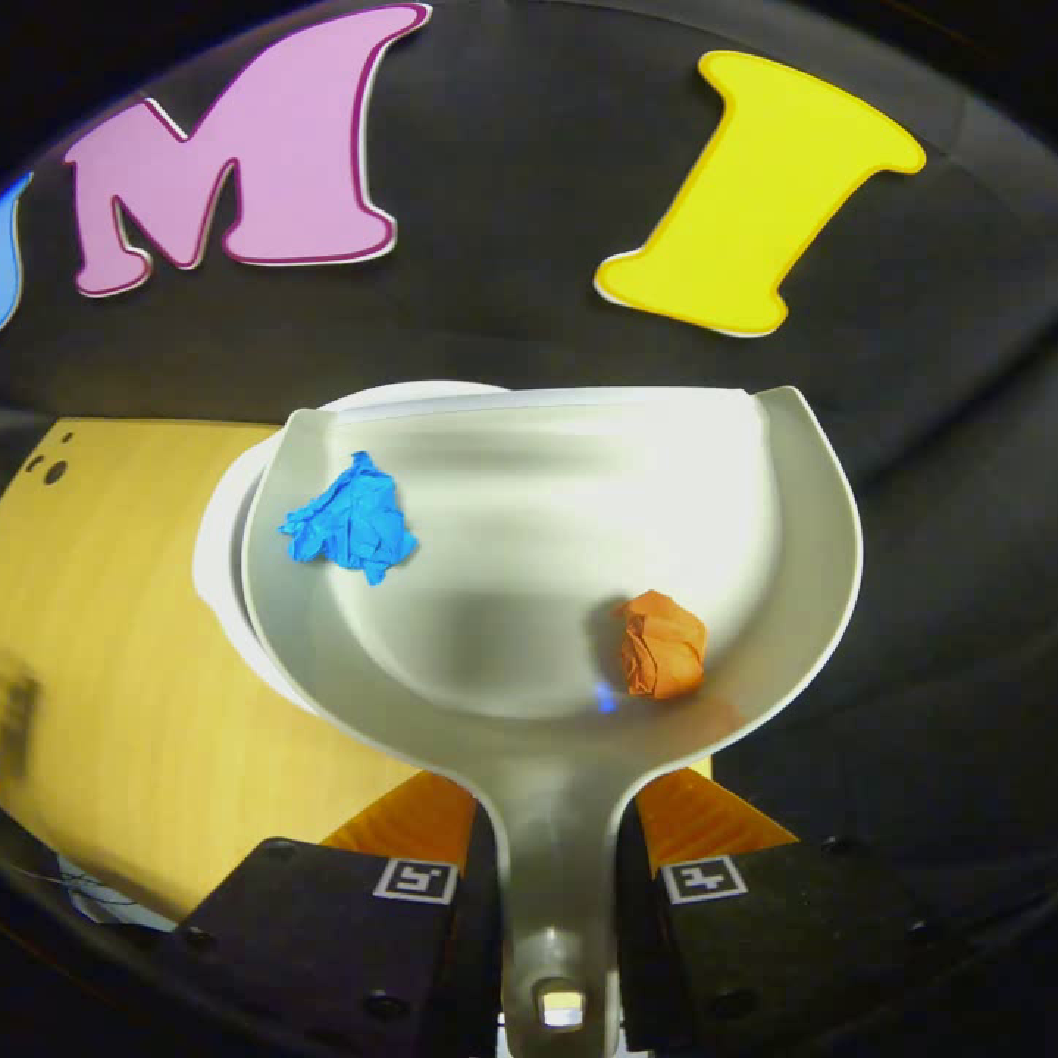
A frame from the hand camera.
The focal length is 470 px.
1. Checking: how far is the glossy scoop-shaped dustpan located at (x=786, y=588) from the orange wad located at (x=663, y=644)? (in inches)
2.0 in.
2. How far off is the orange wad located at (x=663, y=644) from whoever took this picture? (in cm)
14.4 cm.
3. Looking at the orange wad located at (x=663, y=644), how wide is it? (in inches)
1.1 in.
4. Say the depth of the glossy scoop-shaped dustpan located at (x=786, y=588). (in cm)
14.9 cm.
